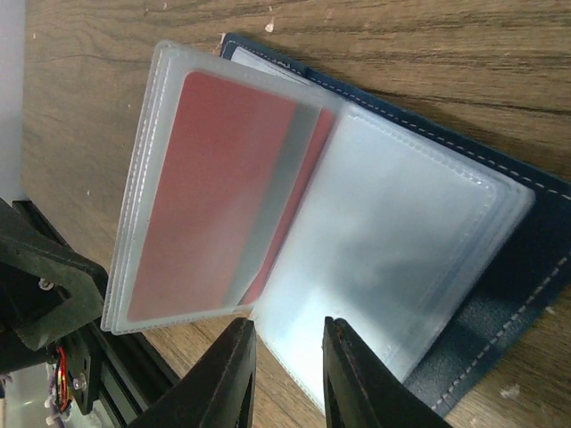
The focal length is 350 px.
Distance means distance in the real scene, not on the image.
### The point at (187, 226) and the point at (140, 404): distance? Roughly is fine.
Measured in 3D, the distance from the point at (187, 226) to the point at (140, 404) is 21 cm.

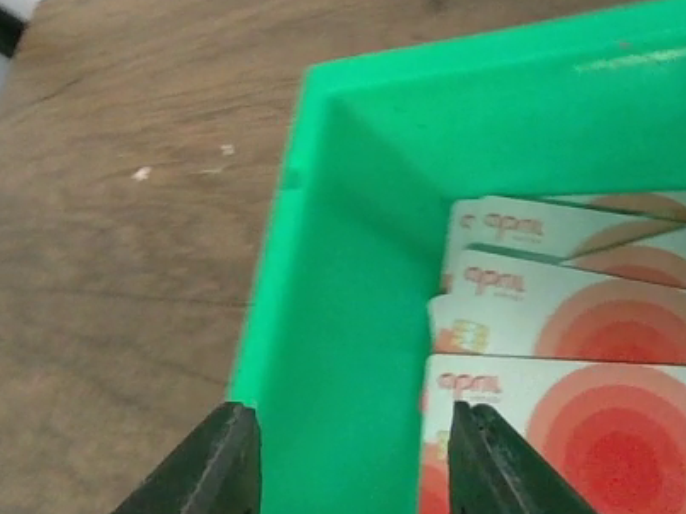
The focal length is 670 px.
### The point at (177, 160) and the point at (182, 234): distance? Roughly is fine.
Measured in 3D, the distance from the point at (177, 160) to the point at (182, 234) is 5 cm.

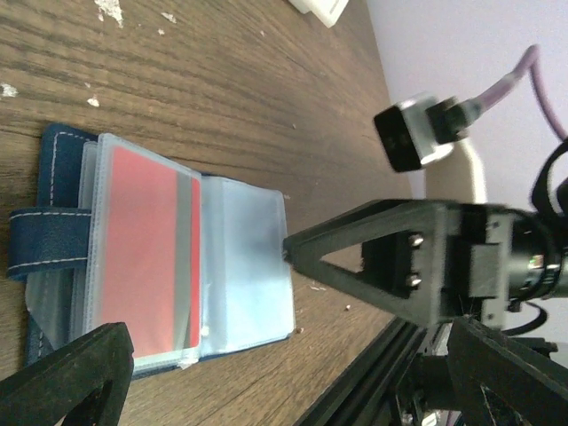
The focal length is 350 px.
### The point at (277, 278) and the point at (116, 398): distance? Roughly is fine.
Measured in 3D, the distance from the point at (277, 278) to the point at (116, 398) is 14 cm.

